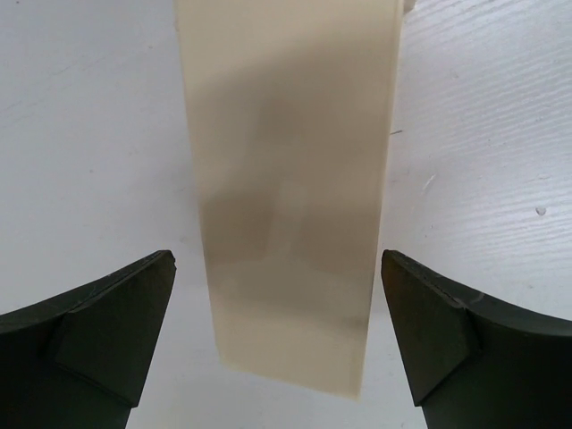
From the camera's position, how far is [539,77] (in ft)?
0.488

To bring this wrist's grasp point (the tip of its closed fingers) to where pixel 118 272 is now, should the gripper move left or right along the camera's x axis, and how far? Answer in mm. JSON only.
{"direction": "left", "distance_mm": 52}

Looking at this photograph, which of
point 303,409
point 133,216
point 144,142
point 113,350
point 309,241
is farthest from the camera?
point 303,409

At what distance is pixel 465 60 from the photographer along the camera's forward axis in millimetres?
153

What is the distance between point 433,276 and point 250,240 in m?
0.071

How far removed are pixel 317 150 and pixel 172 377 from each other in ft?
0.897

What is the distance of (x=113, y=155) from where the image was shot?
0.227m

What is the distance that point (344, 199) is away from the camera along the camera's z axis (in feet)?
0.415

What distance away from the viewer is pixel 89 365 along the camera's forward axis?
90 mm

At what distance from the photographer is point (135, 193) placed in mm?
235

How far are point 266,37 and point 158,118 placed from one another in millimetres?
119

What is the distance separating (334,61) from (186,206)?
0.490ft

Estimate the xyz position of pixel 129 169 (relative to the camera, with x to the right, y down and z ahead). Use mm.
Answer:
(-105, -33, 228)

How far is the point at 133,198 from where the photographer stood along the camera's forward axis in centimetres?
23.8

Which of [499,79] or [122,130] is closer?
[499,79]

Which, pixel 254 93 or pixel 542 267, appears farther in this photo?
pixel 542 267

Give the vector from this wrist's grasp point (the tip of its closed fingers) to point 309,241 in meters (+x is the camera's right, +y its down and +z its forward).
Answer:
(0.014, -0.008, -0.013)

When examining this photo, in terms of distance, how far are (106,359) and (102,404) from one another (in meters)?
0.012

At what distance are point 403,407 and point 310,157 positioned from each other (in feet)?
0.702

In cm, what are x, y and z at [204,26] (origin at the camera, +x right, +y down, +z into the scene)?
(-2.8, -6.4, 11.6)

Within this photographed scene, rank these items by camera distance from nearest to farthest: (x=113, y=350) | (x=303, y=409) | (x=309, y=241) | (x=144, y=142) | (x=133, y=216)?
(x=113, y=350), (x=309, y=241), (x=144, y=142), (x=133, y=216), (x=303, y=409)

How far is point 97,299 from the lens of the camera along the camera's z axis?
0.094 m

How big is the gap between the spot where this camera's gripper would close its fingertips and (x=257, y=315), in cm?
3.0

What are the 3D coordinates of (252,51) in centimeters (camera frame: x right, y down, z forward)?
(-1.2, -5.5, 11.4)

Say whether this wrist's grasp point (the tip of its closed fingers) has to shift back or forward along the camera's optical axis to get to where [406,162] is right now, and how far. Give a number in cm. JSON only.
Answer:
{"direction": "forward", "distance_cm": 2.9}

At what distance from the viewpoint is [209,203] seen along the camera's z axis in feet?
0.466

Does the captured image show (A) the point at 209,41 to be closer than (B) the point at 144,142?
Yes
